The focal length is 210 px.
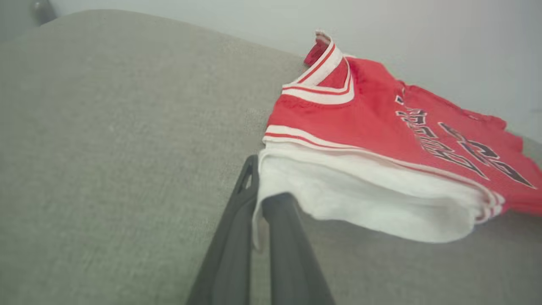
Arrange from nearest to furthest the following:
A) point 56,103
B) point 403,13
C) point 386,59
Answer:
point 56,103 < point 403,13 < point 386,59

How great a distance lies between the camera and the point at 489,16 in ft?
1.382

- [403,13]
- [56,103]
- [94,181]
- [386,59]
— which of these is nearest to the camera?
[94,181]

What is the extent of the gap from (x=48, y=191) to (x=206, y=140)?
11.3 cm

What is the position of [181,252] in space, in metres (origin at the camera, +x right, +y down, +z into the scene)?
(-0.055, 0.067, 0.129)

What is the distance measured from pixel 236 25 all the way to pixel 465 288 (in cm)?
59.9

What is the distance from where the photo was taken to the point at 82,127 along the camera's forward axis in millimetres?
168

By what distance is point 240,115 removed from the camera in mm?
216

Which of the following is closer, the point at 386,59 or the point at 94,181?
the point at 94,181

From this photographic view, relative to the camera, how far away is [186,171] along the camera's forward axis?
163 mm

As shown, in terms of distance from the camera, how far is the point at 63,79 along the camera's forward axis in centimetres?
19.9

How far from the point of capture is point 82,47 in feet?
0.787

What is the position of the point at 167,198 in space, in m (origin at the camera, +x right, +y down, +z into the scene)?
(-0.073, 0.038, 0.147)

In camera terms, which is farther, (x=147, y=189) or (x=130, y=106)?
(x=130, y=106)

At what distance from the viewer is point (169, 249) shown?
0.128m

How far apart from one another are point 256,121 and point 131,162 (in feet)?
0.380

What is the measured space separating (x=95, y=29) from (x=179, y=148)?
9.93 inches

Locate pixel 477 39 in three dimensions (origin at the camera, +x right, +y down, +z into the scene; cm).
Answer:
(48.9, -24.8, 45.8)

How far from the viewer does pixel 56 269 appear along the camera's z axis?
10.8cm

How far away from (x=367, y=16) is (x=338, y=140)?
0.407m

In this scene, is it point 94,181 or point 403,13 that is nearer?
point 94,181

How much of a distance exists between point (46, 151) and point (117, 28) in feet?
0.738

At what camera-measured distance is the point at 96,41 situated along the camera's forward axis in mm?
254
